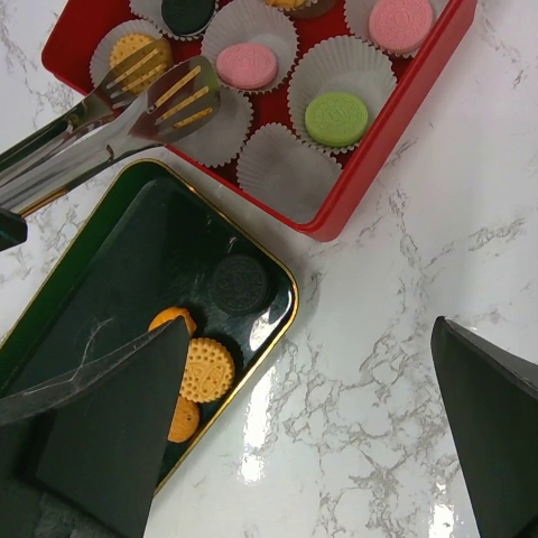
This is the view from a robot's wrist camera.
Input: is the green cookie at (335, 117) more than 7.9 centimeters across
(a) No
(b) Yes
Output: a
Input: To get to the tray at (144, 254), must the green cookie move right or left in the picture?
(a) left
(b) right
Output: a
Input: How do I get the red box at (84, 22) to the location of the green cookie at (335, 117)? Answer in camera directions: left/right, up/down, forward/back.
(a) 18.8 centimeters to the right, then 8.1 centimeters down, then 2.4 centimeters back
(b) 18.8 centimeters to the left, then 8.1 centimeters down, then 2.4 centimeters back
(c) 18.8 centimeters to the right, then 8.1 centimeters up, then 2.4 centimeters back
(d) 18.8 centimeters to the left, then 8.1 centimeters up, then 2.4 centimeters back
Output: a
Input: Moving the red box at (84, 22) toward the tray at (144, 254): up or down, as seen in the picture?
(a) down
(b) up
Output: a
